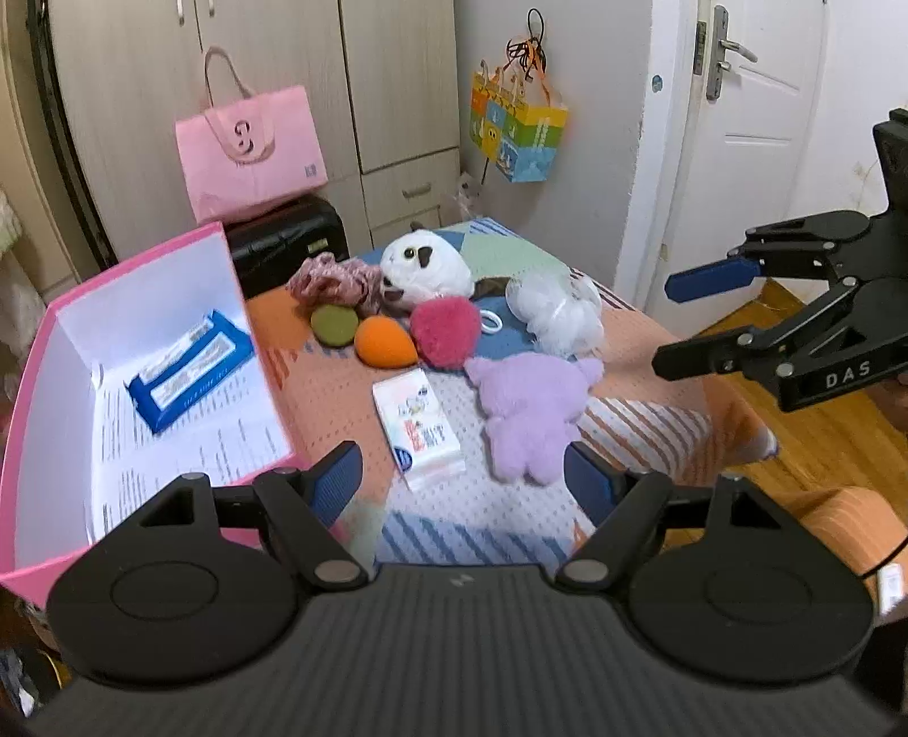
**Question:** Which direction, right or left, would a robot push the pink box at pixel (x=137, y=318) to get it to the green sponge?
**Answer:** right

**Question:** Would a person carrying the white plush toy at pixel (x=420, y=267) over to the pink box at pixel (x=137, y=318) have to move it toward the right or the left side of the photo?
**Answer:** left

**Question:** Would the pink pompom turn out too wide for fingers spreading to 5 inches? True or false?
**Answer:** False

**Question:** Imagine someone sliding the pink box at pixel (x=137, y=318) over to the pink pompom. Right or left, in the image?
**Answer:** right

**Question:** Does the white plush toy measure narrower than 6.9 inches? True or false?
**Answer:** True

